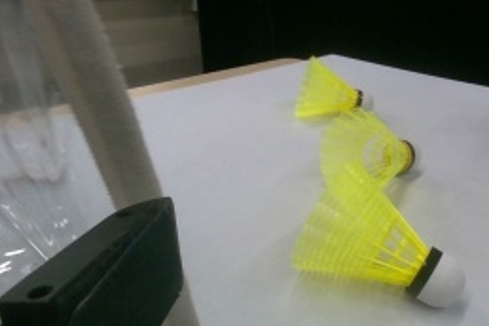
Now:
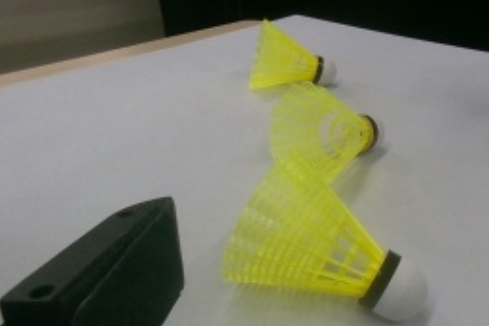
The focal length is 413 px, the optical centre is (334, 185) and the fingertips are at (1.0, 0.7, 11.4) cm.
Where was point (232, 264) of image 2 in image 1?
[303, 249]
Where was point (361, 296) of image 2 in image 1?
[407, 284]
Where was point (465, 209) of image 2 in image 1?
out of view
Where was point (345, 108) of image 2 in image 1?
[389, 133]
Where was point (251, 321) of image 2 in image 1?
[311, 302]
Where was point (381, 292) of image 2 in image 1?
[425, 281]
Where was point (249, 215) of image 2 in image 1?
[320, 208]
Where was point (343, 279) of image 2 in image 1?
[394, 267]
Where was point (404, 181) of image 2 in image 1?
[439, 198]
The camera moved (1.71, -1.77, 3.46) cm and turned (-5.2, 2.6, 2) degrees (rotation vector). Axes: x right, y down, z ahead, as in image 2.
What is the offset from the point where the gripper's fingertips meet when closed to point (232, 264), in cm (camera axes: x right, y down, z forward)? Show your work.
Match in image 1: (303, 249)
Lens distortion: small
Corrected for the turn = (303, 249) rotated by (5.2, -2.6, -2) degrees = (286, 213)
Disparity in x = 286 - 232 = 54 px
Pixels from centre = 286 - 334 = -48 px
Depth = (focal length * move right - pixels from centre * move ahead) / disparity = (413 * 1.71 - (-48) * 3.46) / 54 = (706.23 - (-166.08)) / 54 = 872.31 / 54 = 16.2 cm
Right of the camera = (x - centre x) * depth / focal length = (232 - 334) * 16.2 / 413 = -4.0 cm
Down from the camera = (y - centre y) * depth / focal length = (264 - 185) * 16.2 / 413 = 3.1 cm
Offset = (right, down, depth) - fingertips = (-4.0, 3.1, 16.2) - (1.0, 0.7, 11.4) = (-5.0, 2.4, 4.8) cm
Between the fingers? no
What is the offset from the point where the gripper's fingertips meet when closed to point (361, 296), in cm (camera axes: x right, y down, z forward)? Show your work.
Match in image 1: (407, 284)
Lens distortion: small
Corrected for the turn = (407, 284) rotated by (5.2, -2.6, -2) degrees = (389, 242)
Disparity in y = 242 - 296 = -54 px
Pixels from centre = 242 - 185 = 57 px
Depth = (focal length * move down - pixels from centre * move ahead) / disparity = (413 * (-1.77) - 57 * 3.46) / (-54) = (-731.01 - 197.22) / (-54) = -928.23 / (-54) = 17.2 cm
Right of the camera = (x - centre x) * depth / focal length = (361 - 334) * 17.2 / 413 = 1.1 cm
Down from the camera = (y - centre y) * depth / focal length = (296 - 185) * 17.2 / 413 = 4.6 cm
Offset = (right, down, depth) - fingertips = (1.1, 4.6, 17.2) - (1.0, 0.7, 11.4) = (0.1, 3.9, 5.8) cm
Between the fingers? no
